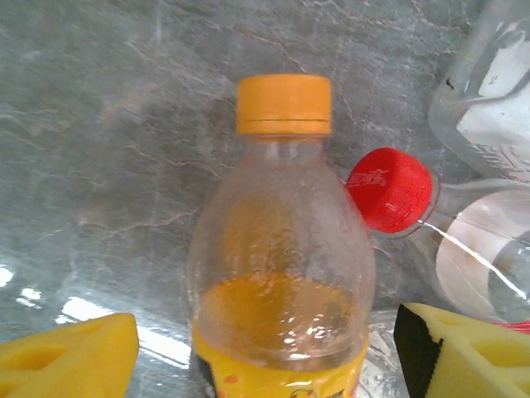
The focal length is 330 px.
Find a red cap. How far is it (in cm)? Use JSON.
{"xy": [389, 188], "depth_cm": 11.5}
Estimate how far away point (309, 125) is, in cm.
9.9
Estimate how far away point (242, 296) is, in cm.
9.4
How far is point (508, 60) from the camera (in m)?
0.130
